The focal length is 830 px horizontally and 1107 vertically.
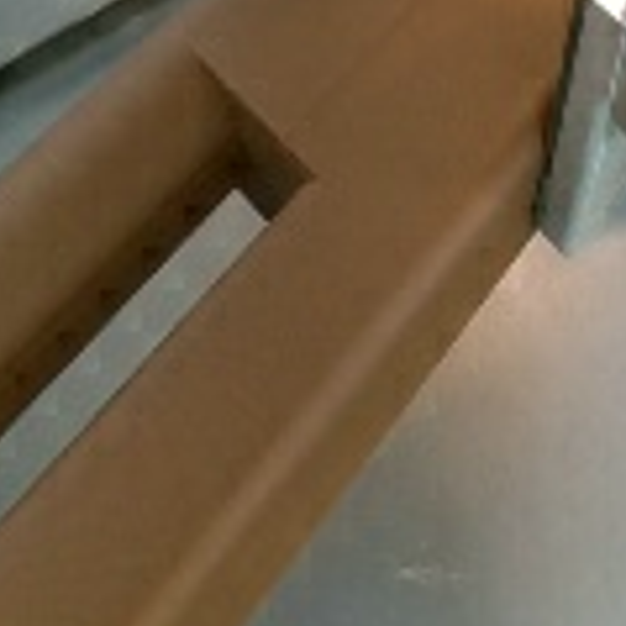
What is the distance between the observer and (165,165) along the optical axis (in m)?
0.13

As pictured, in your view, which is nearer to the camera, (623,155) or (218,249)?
(623,155)

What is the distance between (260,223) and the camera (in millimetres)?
259

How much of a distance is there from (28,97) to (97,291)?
0.17 meters

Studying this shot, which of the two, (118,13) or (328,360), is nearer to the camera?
(328,360)

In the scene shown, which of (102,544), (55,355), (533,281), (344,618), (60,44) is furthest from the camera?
(60,44)

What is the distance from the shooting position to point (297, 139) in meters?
0.13

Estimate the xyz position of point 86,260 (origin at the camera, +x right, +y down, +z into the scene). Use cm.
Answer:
(-3.5, -0.6, 13.0)

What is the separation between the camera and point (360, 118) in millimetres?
128

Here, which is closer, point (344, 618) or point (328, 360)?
point (328, 360)

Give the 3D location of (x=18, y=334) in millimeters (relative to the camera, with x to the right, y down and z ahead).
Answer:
(-43, 2, 125)

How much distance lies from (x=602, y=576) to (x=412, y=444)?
5.6 cm

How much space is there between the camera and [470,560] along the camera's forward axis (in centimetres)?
21.9

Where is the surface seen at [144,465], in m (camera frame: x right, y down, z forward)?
(-0.021, 0.014, 0.110)

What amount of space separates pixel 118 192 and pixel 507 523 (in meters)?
0.14

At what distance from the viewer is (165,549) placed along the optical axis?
105mm

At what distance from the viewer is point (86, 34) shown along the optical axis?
28.7 cm

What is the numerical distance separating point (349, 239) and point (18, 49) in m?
0.19

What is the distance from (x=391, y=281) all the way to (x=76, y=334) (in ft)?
0.17

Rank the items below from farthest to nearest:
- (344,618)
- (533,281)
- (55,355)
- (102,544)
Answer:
(533,281) > (344,618) > (55,355) > (102,544)

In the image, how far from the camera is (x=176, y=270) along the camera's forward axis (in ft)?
0.83

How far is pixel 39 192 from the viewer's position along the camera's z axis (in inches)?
5.07
